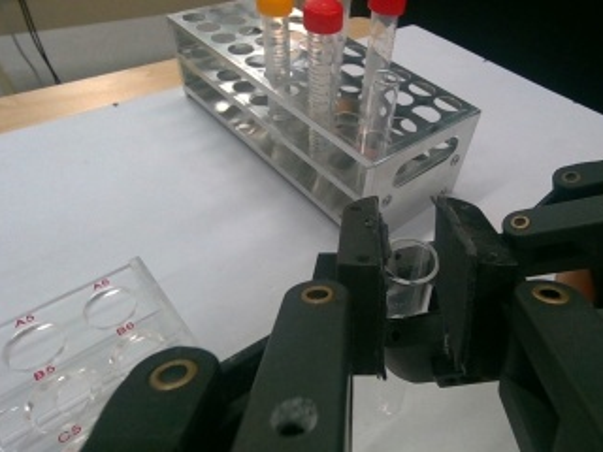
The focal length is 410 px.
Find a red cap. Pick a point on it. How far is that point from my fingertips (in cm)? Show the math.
Where the fingertips would meet: at (402, 249), depth ≈ 11.2 cm
Red cap: at (319, 21), depth ≈ 20.6 cm
Forward = object depth − fingertip depth = 20.6 − 11.2 = 9.4 cm
Right of the fingertips ≈ -3.3 cm
Down from the fingertips ≈ -11.0 cm
Straight-line distance = √(forward² + right² + down²) = √(9.4² + (-3.3)² + (-11.0)²) = 14.8 cm
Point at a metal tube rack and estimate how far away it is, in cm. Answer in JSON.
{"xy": [406, 174], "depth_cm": 25.4}
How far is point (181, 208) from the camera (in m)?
0.280
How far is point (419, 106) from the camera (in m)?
0.266
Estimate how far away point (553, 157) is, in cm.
37.4
